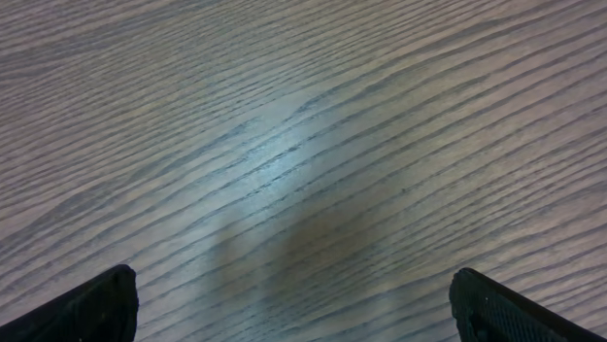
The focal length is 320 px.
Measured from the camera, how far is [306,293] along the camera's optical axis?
18.0 centimetres

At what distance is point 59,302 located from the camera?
0.224ft

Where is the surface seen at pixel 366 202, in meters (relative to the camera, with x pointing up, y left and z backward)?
(-0.018, -0.037, -0.185)

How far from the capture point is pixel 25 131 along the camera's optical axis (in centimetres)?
18.8

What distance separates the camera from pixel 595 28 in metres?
0.19

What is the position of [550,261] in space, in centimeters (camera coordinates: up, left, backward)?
(-5.3, -14.3, -18.2)

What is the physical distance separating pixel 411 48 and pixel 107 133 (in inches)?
7.56

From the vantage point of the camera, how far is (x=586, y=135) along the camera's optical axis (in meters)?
0.19

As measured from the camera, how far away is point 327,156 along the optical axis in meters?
0.19

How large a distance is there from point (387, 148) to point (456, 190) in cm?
4.8

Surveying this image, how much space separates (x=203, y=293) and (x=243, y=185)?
6.6 centimetres

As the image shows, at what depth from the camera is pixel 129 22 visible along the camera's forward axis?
0.19 meters

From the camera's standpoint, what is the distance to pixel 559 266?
0.598 feet

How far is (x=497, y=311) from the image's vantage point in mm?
74

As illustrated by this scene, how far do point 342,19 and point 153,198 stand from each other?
15.7 centimetres

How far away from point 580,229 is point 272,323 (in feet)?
0.61

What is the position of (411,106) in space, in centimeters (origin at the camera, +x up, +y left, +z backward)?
(3.9, -6.5, -18.9)

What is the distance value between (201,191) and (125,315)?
0.10m
